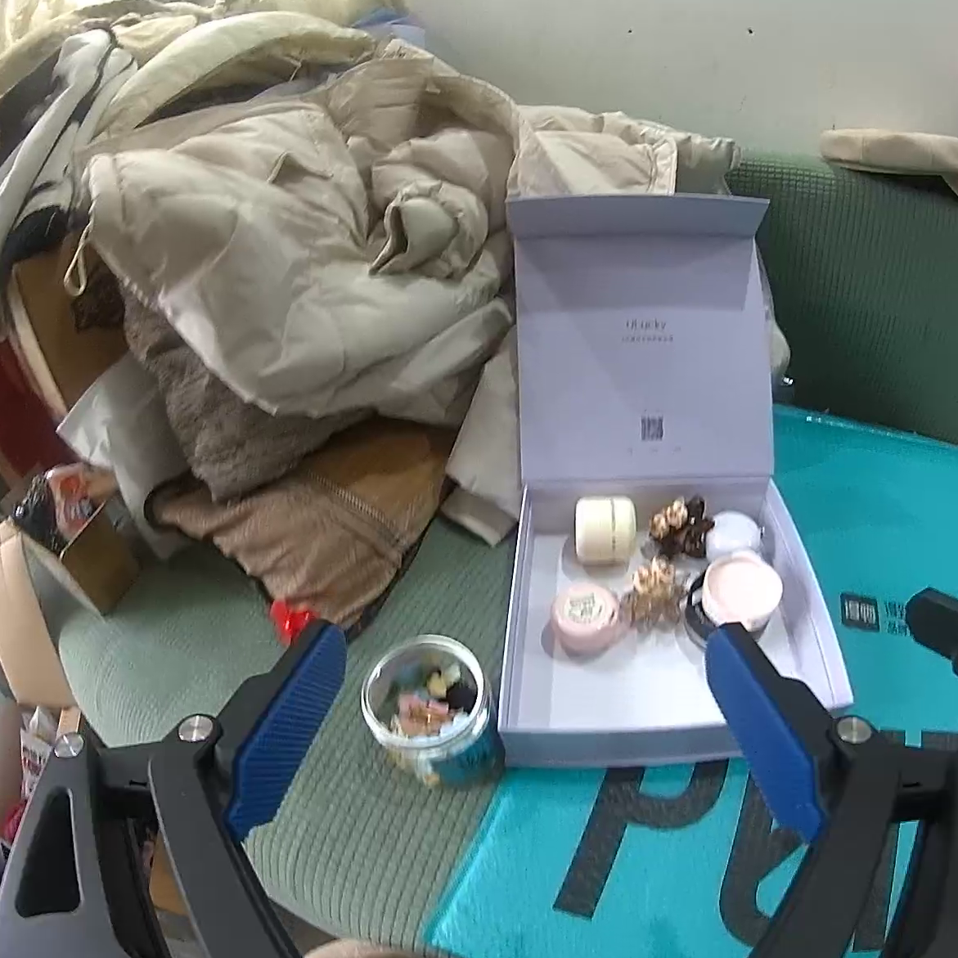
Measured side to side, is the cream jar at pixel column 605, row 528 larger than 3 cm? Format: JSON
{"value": true}

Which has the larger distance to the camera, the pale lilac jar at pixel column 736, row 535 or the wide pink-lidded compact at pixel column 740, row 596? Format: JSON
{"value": "pale lilac jar"}

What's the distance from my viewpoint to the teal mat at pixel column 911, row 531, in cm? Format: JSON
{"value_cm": 39.6}

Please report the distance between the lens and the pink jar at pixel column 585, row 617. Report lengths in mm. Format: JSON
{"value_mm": 336}

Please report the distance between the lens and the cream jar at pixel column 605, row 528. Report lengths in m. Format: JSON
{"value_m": 0.383}

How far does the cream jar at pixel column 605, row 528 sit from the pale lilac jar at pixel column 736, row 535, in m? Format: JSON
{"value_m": 0.107}

